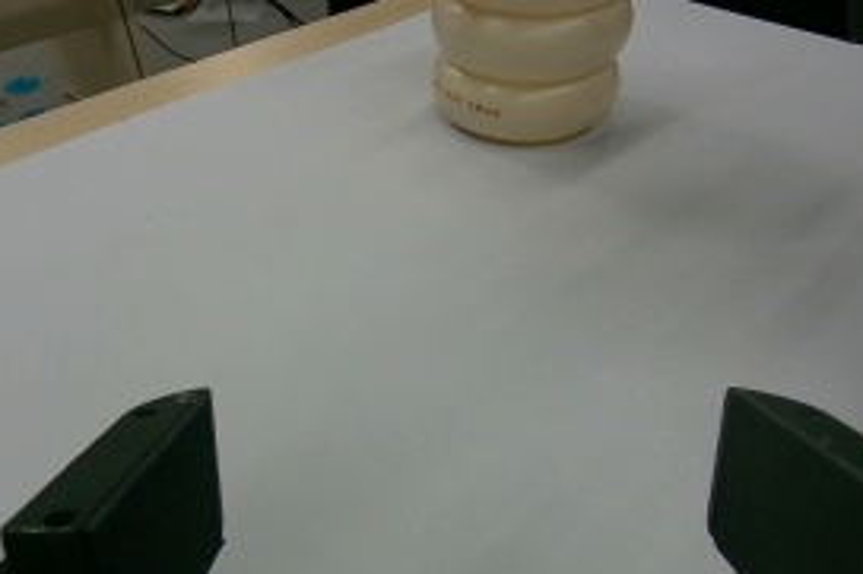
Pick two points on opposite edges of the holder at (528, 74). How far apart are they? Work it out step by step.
Physical span ≈ 9.4 cm
Edge pixels: (436, 72), (617, 72)
Apparent span = 617 - 436 = 181 px
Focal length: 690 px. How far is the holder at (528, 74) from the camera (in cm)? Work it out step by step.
Depth = focal length · physical span / apparent span = 690 · 9.4 / 181 = 35.8 cm
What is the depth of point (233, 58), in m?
0.501
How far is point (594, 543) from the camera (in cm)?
20.5
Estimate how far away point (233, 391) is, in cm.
25.1
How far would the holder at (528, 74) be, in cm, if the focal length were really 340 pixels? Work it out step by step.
Depth = focal length · physical span / apparent span = 340 · 9.4 / 181 = 17.7 cm
